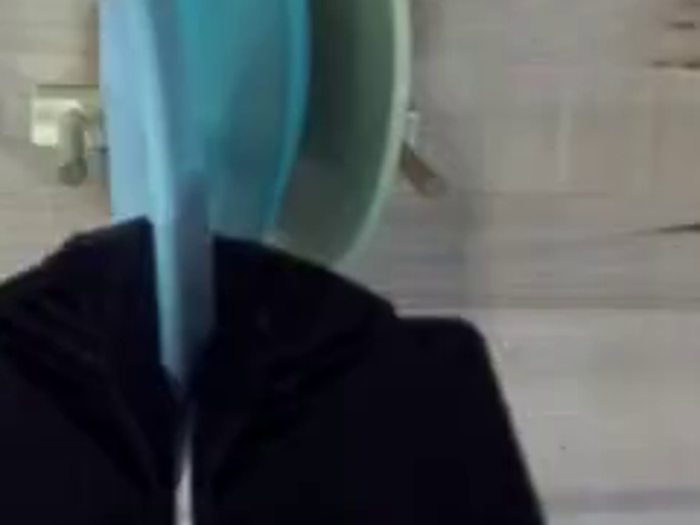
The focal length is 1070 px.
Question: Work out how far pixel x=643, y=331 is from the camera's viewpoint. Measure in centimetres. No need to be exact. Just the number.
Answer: 42

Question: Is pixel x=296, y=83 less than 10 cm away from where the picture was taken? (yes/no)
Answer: no

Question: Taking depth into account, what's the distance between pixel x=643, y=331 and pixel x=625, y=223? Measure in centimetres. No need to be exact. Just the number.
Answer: 5

